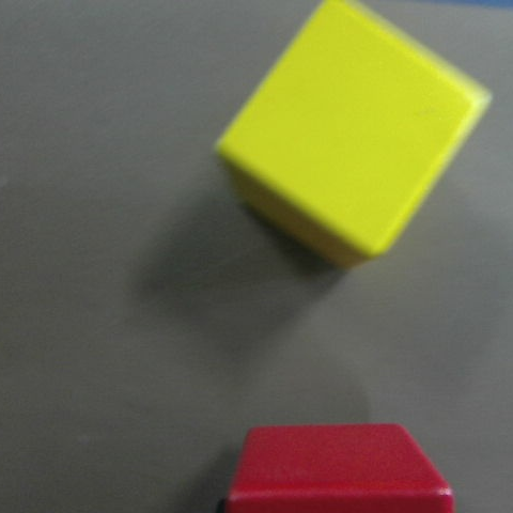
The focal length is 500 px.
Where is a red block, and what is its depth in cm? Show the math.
Location: (337, 465)
Edges: (236, 468), (435, 468)
Size in pixels = 435 - 236 = 199 px
Real size: about 4.7 cm
Distance = focal length * real size / size in pixels = 500 * 4.7 / 199 = 11.8 cm
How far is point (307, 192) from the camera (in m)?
0.120
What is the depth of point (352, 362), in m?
0.167
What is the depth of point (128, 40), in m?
0.172
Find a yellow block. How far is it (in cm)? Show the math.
Location: (354, 128)
Edges: (266, 76), (429, 190)
Size in pixels = sqrt((429 - 266)^2 + (190 - 76)^2) = 199 px
Real size: about 4.9 cm
Distance = focal length * real size / size in pixels = 500 * 4.9 / 199 = 12.3 cm
